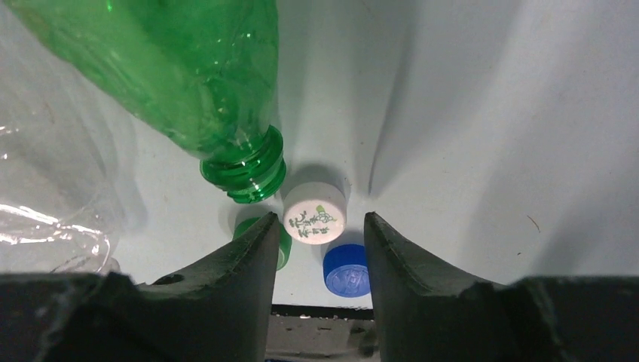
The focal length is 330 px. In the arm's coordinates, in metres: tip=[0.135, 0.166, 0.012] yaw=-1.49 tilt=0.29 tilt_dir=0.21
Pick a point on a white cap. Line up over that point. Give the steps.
White cap: at (313, 222)
Where the gripper would land: (320, 220)
Error right in the picture ≈ -0.003 m
Error up in the picture ≈ -0.001 m
Picture right, in the arm's axes = (cos(yaw), sin(yaw)) = (cos(-1.49), sin(-1.49)) = (0.081, -0.997)
Picture up, in the arm's axes = (-sin(yaw), cos(yaw)) = (0.997, 0.081)
Move = error right · picture right + error up · picture up = -0.003 · (0.081, -0.997) + (-0.001) · (0.997, 0.081) = (-0.001, 0.003) m
Goal = tip + move = (0.135, 0.166) + (-0.001, 0.003) = (0.134, 0.169) m
Distance to move = √((-0.001)² + 0.003²) = 0.003 m
Lined up to begin with (within 0.02 m)? 0.003 < 0.02, so yes
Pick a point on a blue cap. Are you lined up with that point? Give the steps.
Blue cap: at (344, 259)
Where the gripper would land: (320, 220)
Error right in the picture ≈ 0.012 m
Error up in the picture ≈ -0.030 m
Picture right, in the arm's axes = (cos(yaw), sin(yaw)) = (cos(-1.49), sin(-1.49)) = (0.081, -0.997)
Picture up, in the arm's axes = (-sin(yaw), cos(yaw)) = (0.997, 0.081)
Move = error right · picture right + error up · picture up = 0.012 · (0.081, -0.997) + (-0.030) · (0.997, 0.081) = (-0.029, -0.014) m
Goal = tip + move = (0.135, 0.166) + (-0.029, -0.014) = (0.106, 0.152) m
Distance to move = √((-0.029)² + (-0.014)²) = 0.032 m
Lined up (within 0.02 m)? 0.032 ≥ 0.02, so no
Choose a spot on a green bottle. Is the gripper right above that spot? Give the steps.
Green bottle: at (178, 56)
Where the gripper would land: (320, 220)
Error right in the picture ≈ -0.031 m
Error up in the picture ≈ 0.081 m
Picture right, in the arm's axes = (cos(yaw), sin(yaw)) = (cos(-1.49), sin(-1.49)) = (0.081, -0.997)
Picture up, in the arm's axes = (-sin(yaw), cos(yaw)) = (0.997, 0.081)
Move = error right · picture right + error up · picture up = -0.031 · (0.081, -0.997) + 0.081 · (0.997, 0.081) = (0.078, 0.037) m
Goal = tip + move = (0.135, 0.166) + (0.078, 0.037) = (0.213, 0.203) m
Distance to move = √(0.078² + 0.037²) = 0.086 m
Lined up (within 0.02 m)? 0.086 ≥ 0.02, so no
